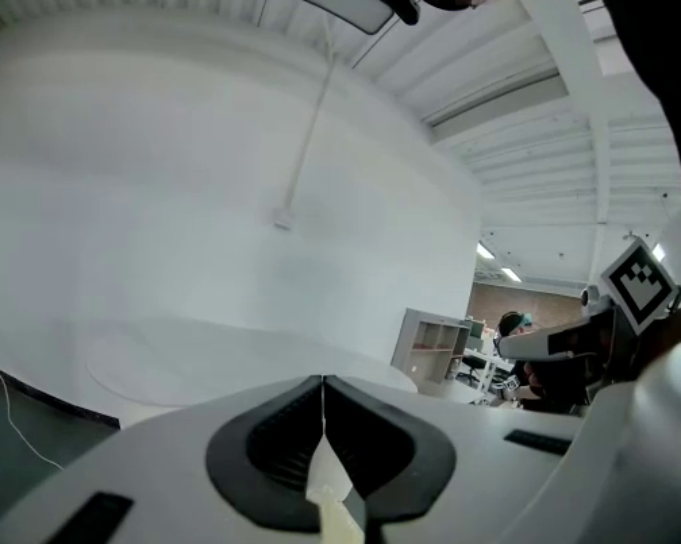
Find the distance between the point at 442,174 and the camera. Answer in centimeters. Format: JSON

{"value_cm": 150.1}

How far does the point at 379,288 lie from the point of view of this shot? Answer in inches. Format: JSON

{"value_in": 49.1}

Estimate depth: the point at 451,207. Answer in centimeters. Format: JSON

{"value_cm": 158.1}

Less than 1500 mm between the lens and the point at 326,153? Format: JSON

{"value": true}

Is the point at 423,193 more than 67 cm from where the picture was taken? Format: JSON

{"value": true}

